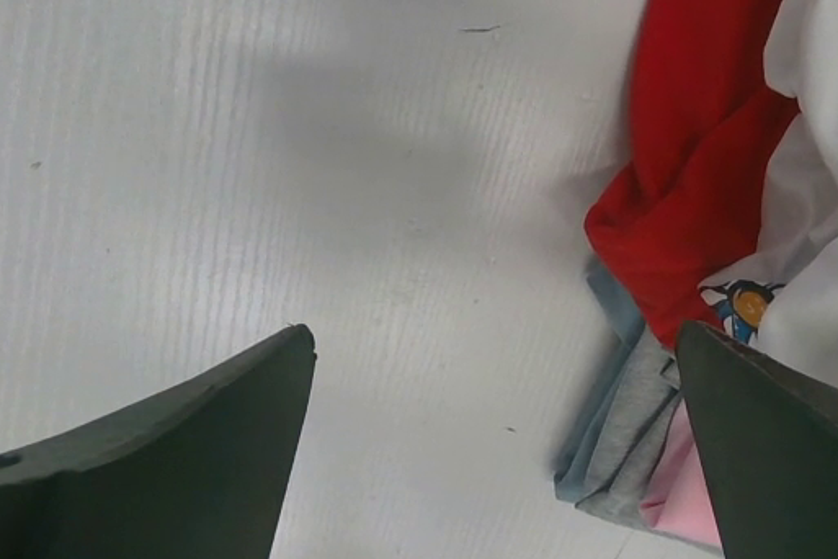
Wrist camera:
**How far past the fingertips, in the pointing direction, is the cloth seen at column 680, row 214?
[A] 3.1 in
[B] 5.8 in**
[A]

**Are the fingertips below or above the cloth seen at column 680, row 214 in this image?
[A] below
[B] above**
[A]

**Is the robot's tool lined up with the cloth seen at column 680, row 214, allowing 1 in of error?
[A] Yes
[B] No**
[B]

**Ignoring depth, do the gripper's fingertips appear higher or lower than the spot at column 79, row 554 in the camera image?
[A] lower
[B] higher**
[B]

